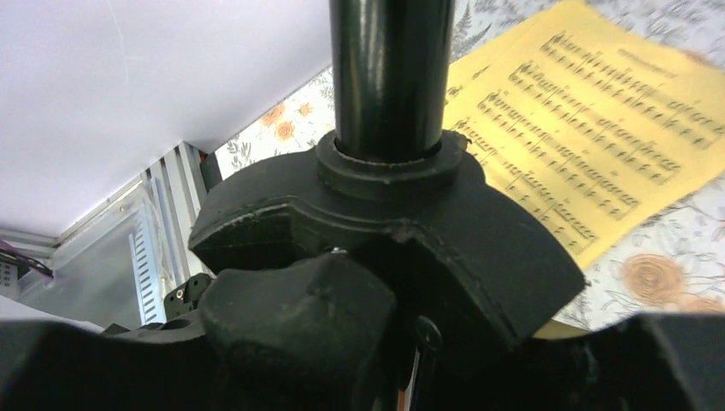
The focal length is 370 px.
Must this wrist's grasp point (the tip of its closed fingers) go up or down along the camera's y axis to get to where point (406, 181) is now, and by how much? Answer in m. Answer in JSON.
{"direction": "up", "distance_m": 0.023}

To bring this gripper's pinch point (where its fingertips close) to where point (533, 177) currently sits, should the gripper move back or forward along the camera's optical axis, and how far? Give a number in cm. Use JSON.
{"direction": "forward", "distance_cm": 18.4}

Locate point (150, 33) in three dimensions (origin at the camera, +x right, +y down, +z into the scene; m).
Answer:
(-0.233, -0.190, 0.396)

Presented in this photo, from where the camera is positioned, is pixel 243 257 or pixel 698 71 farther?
pixel 698 71

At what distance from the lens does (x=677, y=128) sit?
0.981ft

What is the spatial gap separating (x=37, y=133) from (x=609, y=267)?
61.8 cm

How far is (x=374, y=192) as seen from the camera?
0.07 m

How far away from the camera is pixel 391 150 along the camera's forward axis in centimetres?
7.1

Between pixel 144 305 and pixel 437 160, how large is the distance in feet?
1.70

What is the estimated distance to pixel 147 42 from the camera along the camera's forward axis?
40.2 cm

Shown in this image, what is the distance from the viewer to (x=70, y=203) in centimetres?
54.9

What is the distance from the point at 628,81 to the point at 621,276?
0.17m

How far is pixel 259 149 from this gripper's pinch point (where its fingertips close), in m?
0.37

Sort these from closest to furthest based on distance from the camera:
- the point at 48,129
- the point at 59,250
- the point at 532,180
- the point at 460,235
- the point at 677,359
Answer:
the point at 677,359, the point at 460,235, the point at 532,180, the point at 48,129, the point at 59,250

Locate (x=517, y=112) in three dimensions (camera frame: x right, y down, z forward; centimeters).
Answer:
(14.7, -9.4, 35.6)

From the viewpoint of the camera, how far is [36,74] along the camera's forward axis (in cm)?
38.3

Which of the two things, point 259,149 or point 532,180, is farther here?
point 259,149

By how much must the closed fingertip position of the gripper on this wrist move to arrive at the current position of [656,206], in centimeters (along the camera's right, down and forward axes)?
(23.1, -2.1, 14.1)

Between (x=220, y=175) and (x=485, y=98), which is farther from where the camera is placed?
(x=220, y=175)

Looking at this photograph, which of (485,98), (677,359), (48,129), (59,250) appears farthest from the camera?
(59,250)

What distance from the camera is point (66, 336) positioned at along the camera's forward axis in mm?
33

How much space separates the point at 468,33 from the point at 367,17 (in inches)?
15.64

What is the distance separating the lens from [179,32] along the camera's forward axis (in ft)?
1.34

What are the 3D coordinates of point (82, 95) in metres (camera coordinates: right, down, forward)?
(-0.326, -0.131, 0.420)

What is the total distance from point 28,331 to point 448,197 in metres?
0.06

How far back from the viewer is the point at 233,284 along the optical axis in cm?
6.0

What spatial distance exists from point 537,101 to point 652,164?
11.1 centimetres
